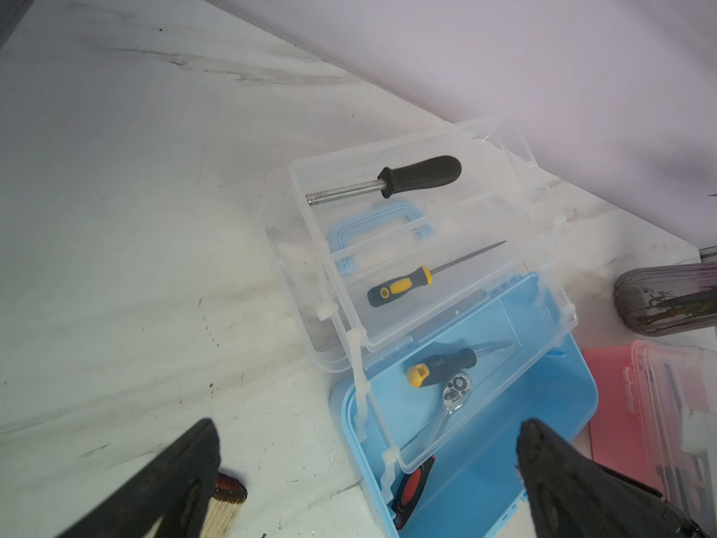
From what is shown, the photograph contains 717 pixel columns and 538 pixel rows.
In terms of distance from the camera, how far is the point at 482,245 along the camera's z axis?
405mm

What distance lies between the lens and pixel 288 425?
0.908 feet

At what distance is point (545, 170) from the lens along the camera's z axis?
49.7 centimetres

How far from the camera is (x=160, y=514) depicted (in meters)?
0.070

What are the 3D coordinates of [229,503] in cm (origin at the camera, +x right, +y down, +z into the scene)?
(-10.0, 17.2, 24.4)

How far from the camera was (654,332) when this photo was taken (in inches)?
18.11

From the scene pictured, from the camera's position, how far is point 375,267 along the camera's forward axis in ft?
1.123

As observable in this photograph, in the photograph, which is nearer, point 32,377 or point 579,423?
point 32,377

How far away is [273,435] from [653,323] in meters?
0.570

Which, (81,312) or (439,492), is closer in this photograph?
(81,312)

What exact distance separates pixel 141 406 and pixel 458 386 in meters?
0.301

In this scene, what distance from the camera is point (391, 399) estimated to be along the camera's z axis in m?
0.313

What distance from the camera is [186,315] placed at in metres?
0.270

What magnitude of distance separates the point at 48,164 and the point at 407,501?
42.2 cm

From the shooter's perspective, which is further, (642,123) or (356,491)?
(642,123)

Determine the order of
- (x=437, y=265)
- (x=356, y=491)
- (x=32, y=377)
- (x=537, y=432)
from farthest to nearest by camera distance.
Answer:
(x=437, y=265), (x=356, y=491), (x=32, y=377), (x=537, y=432)

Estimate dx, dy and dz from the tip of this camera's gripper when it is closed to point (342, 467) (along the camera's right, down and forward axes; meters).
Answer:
(-0.020, 0.123, 0.188)

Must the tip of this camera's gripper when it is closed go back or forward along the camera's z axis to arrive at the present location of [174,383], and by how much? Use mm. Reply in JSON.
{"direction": "forward", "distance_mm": 161}

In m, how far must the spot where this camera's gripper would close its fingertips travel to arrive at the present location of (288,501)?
0.226

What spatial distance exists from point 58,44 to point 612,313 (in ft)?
2.478

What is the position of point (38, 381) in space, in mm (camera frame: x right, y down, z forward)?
(-229, 76, 230)

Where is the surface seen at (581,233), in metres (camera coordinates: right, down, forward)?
(0.379, -0.057, 0.490)

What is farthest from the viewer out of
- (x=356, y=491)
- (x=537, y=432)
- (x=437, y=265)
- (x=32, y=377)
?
(x=437, y=265)

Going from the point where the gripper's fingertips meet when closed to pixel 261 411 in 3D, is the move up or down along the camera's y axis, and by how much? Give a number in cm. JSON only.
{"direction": "down", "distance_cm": 6.8}

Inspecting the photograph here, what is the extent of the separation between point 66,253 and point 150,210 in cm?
6.5

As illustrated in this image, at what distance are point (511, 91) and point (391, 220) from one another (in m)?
0.255

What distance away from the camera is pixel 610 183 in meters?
0.514
